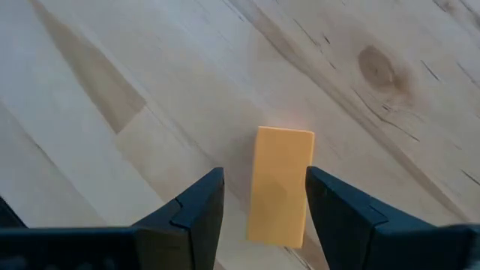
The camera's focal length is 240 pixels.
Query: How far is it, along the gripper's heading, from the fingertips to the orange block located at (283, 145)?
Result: 0.7in
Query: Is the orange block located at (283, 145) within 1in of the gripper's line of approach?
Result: yes
